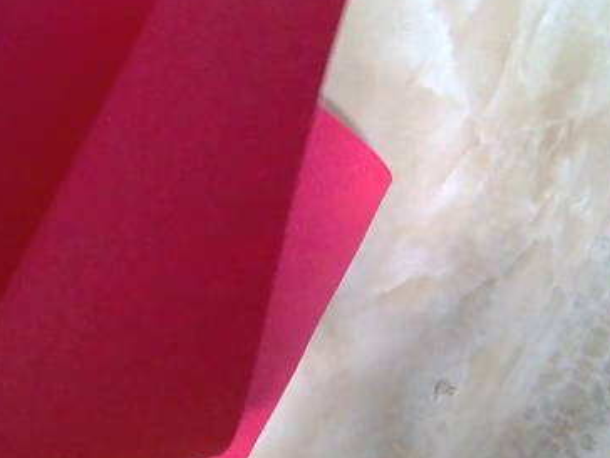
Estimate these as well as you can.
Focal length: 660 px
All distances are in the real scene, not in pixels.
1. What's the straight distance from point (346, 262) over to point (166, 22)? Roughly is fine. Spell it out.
six centimetres
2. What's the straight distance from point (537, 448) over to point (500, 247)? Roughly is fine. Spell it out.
fifteen centimetres
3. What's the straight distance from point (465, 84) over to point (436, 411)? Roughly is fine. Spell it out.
nine centimetres
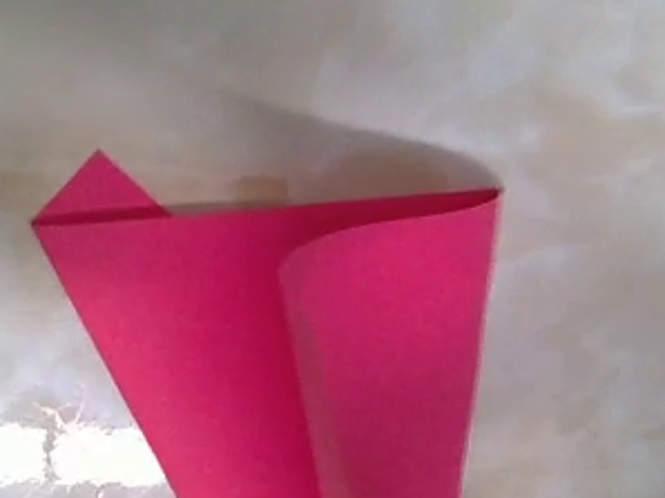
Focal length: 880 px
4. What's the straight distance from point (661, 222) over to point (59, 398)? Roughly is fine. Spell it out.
twelve centimetres
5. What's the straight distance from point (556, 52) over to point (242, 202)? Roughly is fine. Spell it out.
six centimetres
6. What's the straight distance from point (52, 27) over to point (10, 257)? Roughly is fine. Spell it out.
three centimetres
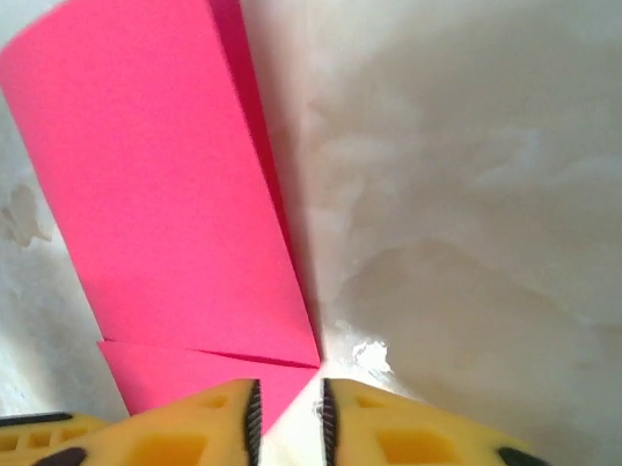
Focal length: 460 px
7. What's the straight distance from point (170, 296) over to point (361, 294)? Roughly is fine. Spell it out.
seven centimetres
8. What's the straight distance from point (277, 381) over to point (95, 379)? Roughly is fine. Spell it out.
eleven centimetres
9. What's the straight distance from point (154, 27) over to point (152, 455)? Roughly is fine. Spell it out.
nine centimetres
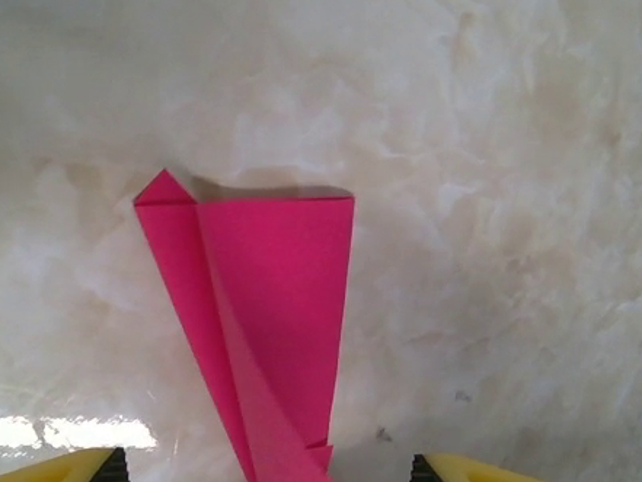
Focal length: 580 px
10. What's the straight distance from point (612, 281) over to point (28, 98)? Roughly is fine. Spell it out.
thirty-three centimetres
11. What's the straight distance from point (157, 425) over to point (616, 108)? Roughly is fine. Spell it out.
twenty-seven centimetres
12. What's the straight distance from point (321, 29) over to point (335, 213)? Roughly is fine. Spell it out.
six centimetres
